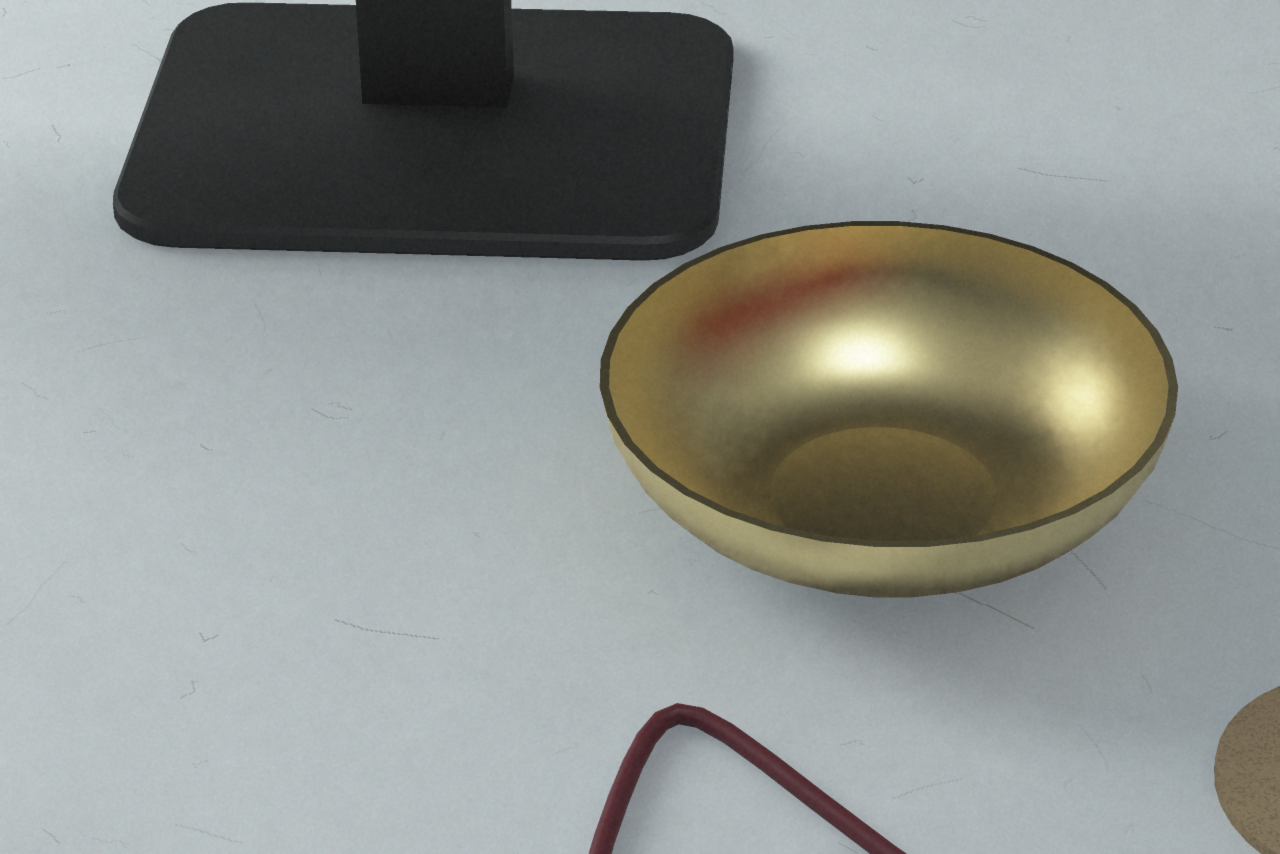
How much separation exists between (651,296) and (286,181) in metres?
0.197

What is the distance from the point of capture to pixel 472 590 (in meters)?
1.081

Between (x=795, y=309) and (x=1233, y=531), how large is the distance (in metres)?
0.165

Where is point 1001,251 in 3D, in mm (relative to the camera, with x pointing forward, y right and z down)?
(1150, 120, -58)

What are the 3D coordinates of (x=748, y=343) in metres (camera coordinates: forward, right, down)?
(1.153, 0.036, -0.028)

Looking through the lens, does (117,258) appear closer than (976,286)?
No

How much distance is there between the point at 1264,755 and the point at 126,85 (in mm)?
555

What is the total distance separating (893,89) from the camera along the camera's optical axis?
1.334 meters

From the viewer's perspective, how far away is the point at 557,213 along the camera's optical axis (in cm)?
124.3

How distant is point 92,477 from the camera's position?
1132mm

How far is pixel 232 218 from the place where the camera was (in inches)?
48.92

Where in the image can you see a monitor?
(433, 131)

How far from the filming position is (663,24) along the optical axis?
4.452 feet

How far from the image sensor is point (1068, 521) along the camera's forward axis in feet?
3.369

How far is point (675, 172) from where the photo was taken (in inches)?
49.82

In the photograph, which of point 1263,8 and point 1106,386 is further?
point 1263,8

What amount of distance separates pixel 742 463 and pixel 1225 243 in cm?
22.4

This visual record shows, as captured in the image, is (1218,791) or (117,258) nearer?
(1218,791)
